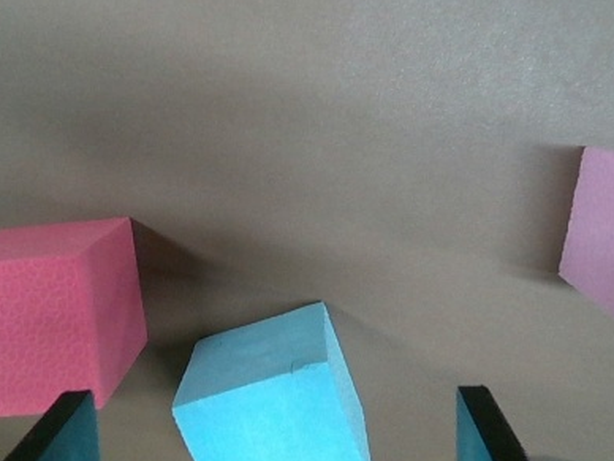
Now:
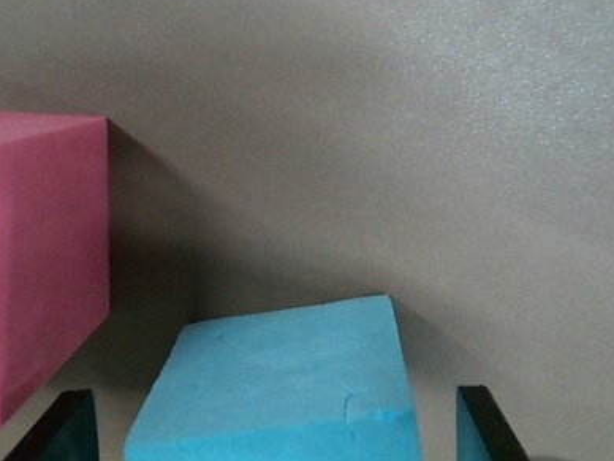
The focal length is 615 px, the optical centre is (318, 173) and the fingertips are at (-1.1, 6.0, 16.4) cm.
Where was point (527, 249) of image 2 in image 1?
[405, 260]
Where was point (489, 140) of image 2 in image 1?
[369, 197]
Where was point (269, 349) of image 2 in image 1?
[250, 344]
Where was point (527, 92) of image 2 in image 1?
[386, 165]
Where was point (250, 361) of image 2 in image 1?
[239, 353]
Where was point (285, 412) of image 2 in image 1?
[260, 376]
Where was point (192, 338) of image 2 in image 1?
[203, 346]
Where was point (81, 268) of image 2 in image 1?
[129, 311]
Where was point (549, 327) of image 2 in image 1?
[427, 307]
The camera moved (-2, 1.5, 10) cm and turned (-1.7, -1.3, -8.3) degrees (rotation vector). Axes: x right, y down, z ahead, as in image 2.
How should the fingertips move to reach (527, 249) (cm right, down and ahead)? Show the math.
In image 1: (405, 260)
Lens distortion: small
Without the rotation = (405, 260) rotated by (1.7, 1.3, 8.3) degrees = (407, 254)
Shift in x = 407 - 527 = -120 px
Pixels from centre = 407 - 318 = 89 px
Depth = (focal length * move right - pixels from centre * move ahead) / shift = (615 * (-2) - 89 * 10) / (-120) = (-1230 - 890) / (-120) = -2120 / (-120) = 17.7 cm
Right of the camera = (x - centre x) * depth / focal length = (527 - 318) * 17.7 / 615 = 6.0 cm
Down from the camera = (y - centre y) * depth / focal length = (249 - 173) * 17.7 / 615 = 2.2 cm
From the fingertips = (right, down, depth) - fingertips = (6.0, 2.2, 17.7) - (-1.1, 6.0, 16.4) = (7.1, -3.8, 1.3) cm
Is that point where the fingertips would close? no
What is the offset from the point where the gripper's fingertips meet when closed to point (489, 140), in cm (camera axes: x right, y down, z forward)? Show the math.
In image 1: (369, 197)
Lens distortion: small
Without the rotation = (369, 197) rotated by (1.7, 1.3, 8.3) degrees = (380, 187)
Shift in x = 380 - 489 = -109 px
Pixels from centre = 380 - 318 = 62 px
Depth = (focal length * move right - pixels from centre * move ahead) / shift = (615 * (-2) - 62 * 10) / (-109) = (-1230 - 620) / (-109) = -1850 / (-109) = 17.0 cm
Right of the camera = (x - centre x) * depth / focal length = (489 - 318) * 17.0 / 615 = 4.7 cm
Down from the camera = (y - centre y) * depth / focal length = (140 - 173) * 17.0 / 615 = -0.9 cm
From the fingertips = (right, down, depth) - fingertips = (4.7, -0.9, 17.0) - (-1.1, 6.0, 16.4) = (5.8, -6.9, 0.6) cm
Is that point where the fingertips would close? no
